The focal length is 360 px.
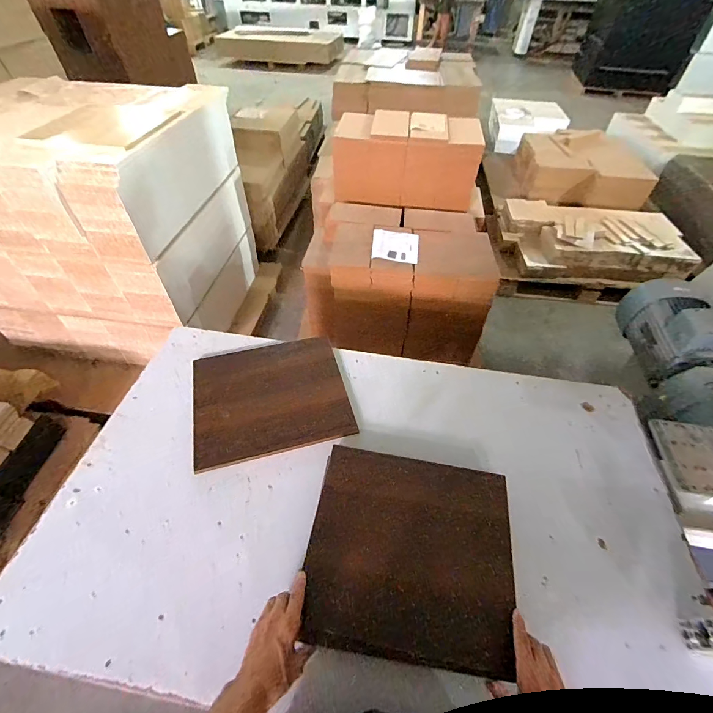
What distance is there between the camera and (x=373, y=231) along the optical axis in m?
1.594

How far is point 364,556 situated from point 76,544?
1.733 feet

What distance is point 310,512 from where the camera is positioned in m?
0.691

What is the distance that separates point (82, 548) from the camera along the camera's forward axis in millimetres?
652

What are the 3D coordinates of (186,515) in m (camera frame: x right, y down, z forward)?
(-0.332, 0.311, 0.696)

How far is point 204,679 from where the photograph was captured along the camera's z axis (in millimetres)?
550

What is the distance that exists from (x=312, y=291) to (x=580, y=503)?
4.418 ft

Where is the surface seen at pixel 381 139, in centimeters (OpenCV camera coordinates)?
(12.0, -105.4, 172.9)

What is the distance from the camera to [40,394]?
5.434 feet

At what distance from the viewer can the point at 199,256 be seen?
1677 mm

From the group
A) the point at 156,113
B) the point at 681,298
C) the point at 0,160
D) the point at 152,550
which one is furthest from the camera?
the point at 156,113

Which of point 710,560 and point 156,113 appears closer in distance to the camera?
point 710,560

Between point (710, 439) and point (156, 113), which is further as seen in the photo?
point (156, 113)

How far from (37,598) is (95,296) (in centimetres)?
133.6

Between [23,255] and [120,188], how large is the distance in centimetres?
65.9

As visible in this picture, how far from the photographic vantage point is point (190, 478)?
2.397 ft

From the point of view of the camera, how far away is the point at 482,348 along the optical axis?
2215mm

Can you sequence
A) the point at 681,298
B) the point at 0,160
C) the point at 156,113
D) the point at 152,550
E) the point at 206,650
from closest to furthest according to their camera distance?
the point at 206,650, the point at 152,550, the point at 681,298, the point at 0,160, the point at 156,113

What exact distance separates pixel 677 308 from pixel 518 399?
1.889 feet

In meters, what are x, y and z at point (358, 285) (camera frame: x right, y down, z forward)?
(0.006, -0.299, 1.505)

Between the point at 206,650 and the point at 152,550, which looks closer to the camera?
the point at 206,650

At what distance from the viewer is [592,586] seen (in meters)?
0.626

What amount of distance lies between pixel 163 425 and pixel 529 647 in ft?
2.606
